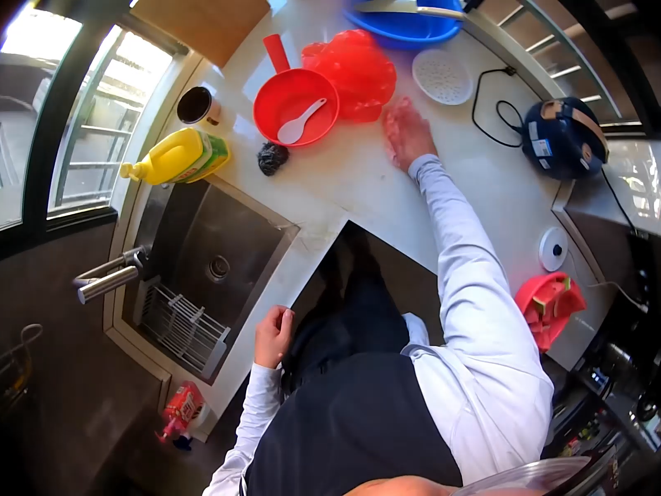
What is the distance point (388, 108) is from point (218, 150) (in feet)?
1.327

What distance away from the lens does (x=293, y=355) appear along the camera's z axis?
24.54 inches

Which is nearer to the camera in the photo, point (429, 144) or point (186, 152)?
point (186, 152)

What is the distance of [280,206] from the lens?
2.001 feet

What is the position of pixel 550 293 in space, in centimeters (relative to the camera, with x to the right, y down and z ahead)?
(61.8, 12.2, 50.8)

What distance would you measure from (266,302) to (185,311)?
31.7 centimetres

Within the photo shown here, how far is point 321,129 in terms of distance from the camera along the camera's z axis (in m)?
0.557

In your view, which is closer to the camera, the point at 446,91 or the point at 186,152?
the point at 186,152

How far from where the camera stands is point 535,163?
0.515 metres

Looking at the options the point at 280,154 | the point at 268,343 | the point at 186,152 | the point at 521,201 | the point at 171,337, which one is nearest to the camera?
the point at 186,152

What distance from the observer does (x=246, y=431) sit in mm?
385

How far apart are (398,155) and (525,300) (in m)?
0.525

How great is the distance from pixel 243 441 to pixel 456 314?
45.7cm

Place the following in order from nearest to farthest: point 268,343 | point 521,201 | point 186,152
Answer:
point 186,152 → point 268,343 → point 521,201

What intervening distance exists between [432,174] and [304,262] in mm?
364

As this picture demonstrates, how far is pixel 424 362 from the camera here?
29.0 cm

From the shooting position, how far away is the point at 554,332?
1.913 ft

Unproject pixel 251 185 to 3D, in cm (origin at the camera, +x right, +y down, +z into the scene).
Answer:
(-19.6, -15.6, 59.9)

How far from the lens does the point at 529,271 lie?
61.8cm

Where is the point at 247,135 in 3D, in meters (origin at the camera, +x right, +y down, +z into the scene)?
(-0.216, -0.291, 0.590)

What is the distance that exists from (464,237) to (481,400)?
10.39 inches

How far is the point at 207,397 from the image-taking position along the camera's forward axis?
30.95 inches

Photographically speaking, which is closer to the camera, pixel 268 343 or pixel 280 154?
pixel 268 343
